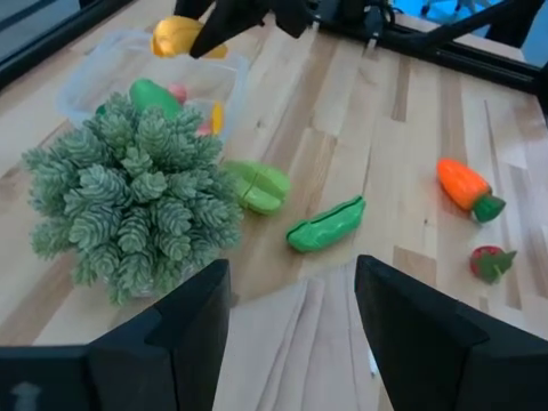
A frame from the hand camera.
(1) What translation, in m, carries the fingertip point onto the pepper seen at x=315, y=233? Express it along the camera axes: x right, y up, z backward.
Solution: (0.045, -0.004, -0.240)
